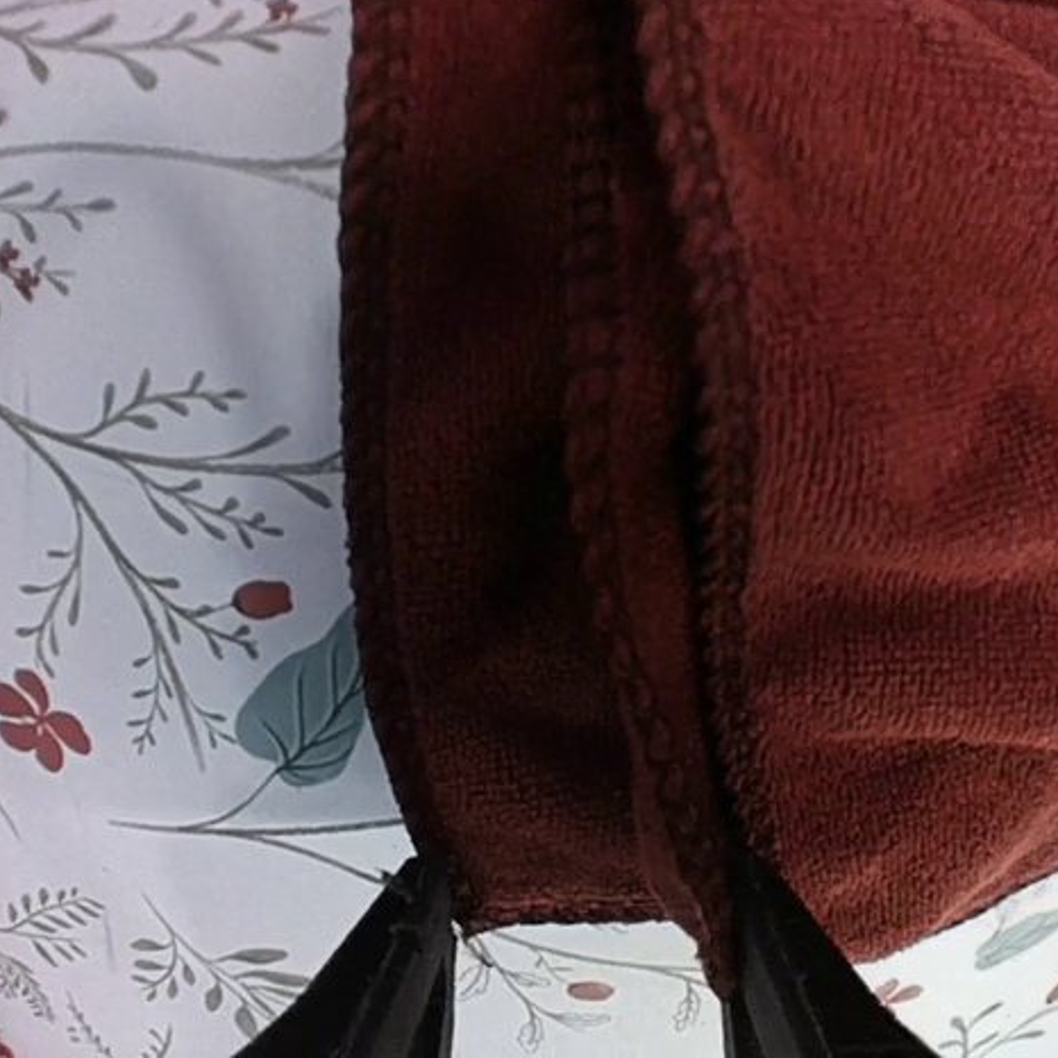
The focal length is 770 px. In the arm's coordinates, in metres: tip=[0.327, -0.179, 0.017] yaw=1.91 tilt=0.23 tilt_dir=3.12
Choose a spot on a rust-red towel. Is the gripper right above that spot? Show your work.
Rust-red towel: pixel (891, 421)
Spot straight below the gripper: (584, 862)
Gap right in the image ~ 0.037 m
Gap up in the image ~ 0.061 m
Image right, in the arm's axes = (cos(yaw), sin(yaw)) = (cos(1.91), sin(1.91)) = (-0.333, 0.943)
Image up, in the arm's axes = (-sin(yaw), cos(yaw)) = (-0.943, -0.333)
Move = gap right * image right + gap up * image up = 0.037 * (-0.333, 0.943) + 0.061 * (-0.943, -0.333) = (-0.070, 0.015) m
Goal = tip + move = (0.327, -0.179) + (-0.070, 0.015) = (0.257, -0.164) m
Distance to move = sqrt((-0.070)**2 + 0.015**2) = 0.072 m
Lined up (within 0.02 m)? 0.072 >= 0.02, so no
